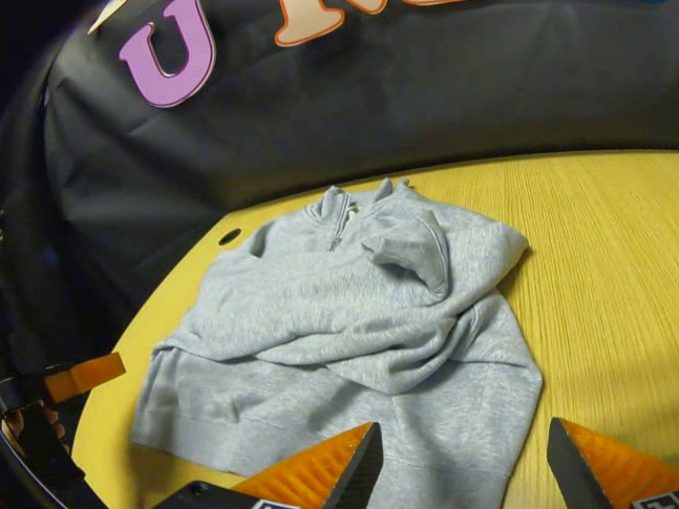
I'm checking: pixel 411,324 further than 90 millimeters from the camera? Yes
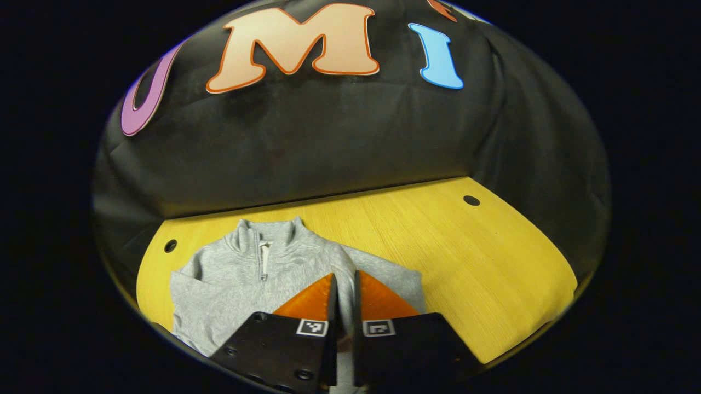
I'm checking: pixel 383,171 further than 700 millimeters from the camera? No
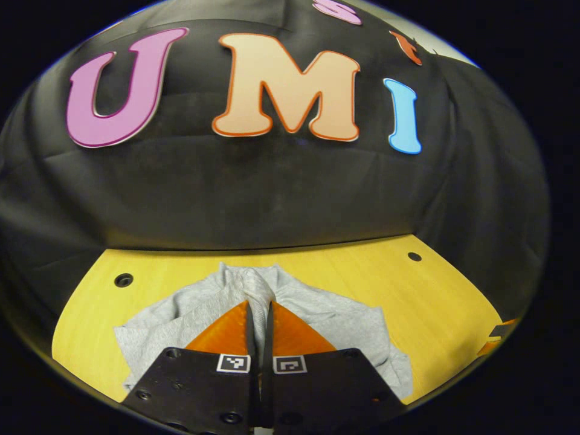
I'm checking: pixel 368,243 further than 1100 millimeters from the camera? No
